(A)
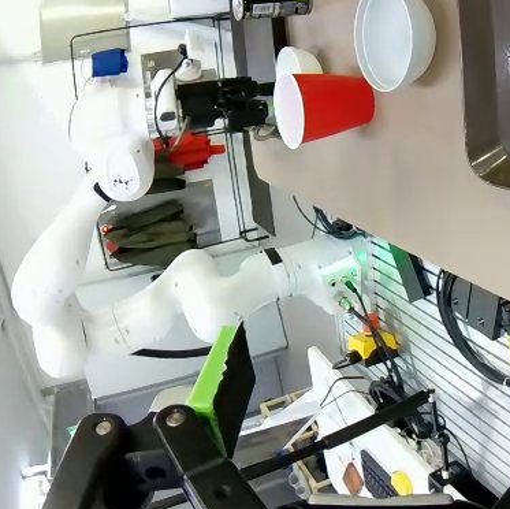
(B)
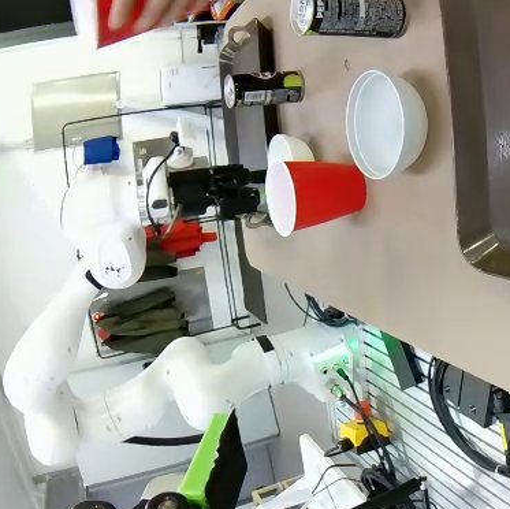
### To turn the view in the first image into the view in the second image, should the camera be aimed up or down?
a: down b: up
b: up

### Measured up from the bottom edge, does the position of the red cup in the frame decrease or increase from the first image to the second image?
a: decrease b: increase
a: decrease

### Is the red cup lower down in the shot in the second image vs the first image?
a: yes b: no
a: yes

